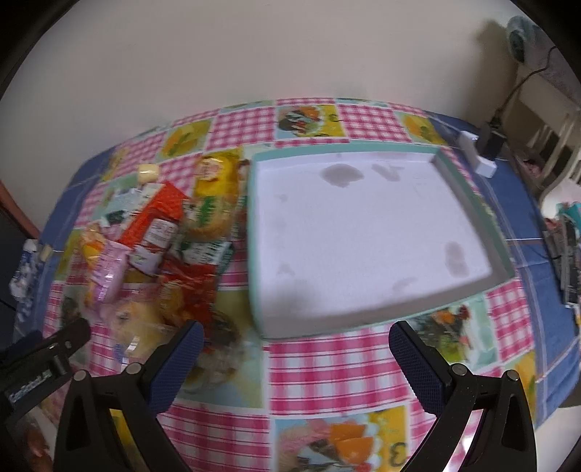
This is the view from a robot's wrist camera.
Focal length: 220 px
> Pick the farther one: the spot at column 118, row 154 or the white tray at pixel column 363, row 232.
Looks like the spot at column 118, row 154.
> distance from the spot at column 285, row 224 to the white tray at pixel column 363, row 232? A rough figure will do.
approx 87 mm
> How far is the spot at column 340, row 114 to the spot at column 118, row 154? A rough figure will do.
Roughly 546 mm.
> Could you estimate how far the spot at column 141, row 337 is from the camera? A rough figure will do.
That's 150 mm.
> Say whether the spot at column 328, row 324 sits closer to the lens than the spot at column 285, row 224 does. Return a boolean.
True
> What is the distance between the camera and the spot at column 441, row 106? A rough figure will do.
The spot at column 441, row 106 sits about 384 mm away.
> How far off is the spot at column 441, row 106 from the spot at column 141, row 337? A rough figure will do.
Around 721 mm, point to point.
> From the camera, how far is the spot at column 340, row 114? A rough figure will do.
The spot at column 340, row 114 sits about 363 mm away.
